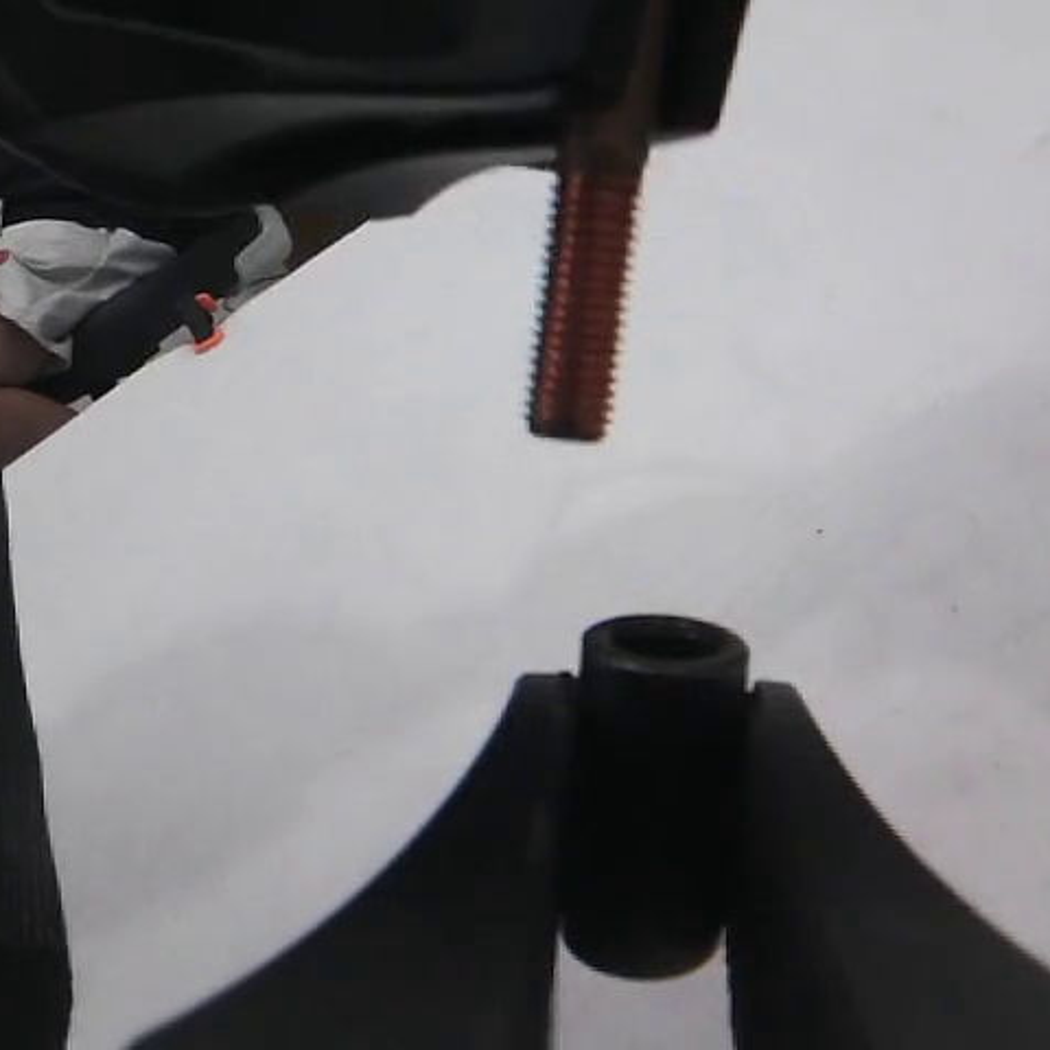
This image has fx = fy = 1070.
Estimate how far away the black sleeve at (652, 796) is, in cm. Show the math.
Physical span: about 3.7 cm
Edge pixels: (644, 979), (662, 614)
Apparent span = sqrt((662 - 644)^2 + (979 - 614)^2) = 365 px
Depth = focal length * physical span / apparent span = 1070 * 3.7 / 365 = 10.8 cm
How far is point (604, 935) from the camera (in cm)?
10.9
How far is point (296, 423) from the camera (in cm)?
50.6
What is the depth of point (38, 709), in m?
0.436
